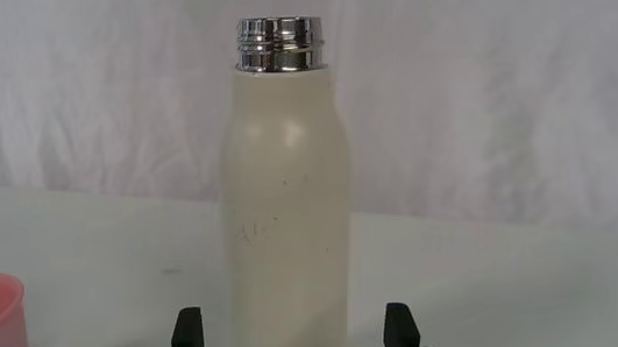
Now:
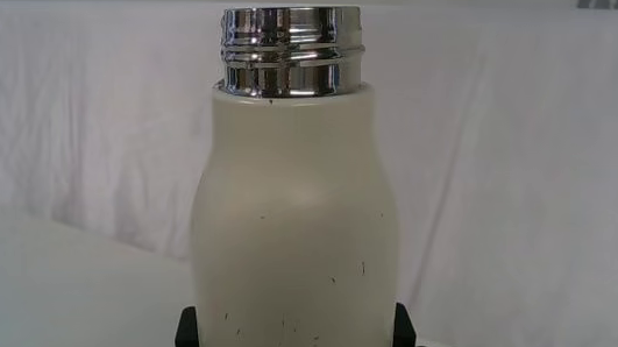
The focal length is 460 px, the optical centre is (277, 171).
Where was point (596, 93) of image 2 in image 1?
out of view
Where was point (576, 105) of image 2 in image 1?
[418, 7]
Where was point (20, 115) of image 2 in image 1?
out of view
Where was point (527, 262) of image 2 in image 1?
[401, 137]
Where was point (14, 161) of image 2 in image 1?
out of view
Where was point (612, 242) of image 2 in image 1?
[456, 110]
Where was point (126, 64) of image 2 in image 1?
[27, 22]
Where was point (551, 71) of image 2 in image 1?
out of view
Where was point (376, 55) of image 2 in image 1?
out of view
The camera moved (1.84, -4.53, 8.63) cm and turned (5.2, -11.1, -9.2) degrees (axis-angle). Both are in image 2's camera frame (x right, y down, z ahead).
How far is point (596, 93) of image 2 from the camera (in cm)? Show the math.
Same point in image 1: out of view, so can't triangulate
Depth: about 38.3 cm
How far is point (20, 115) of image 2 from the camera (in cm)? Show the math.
Same point in image 1: out of view, so can't triangulate
Depth: about 73.2 cm
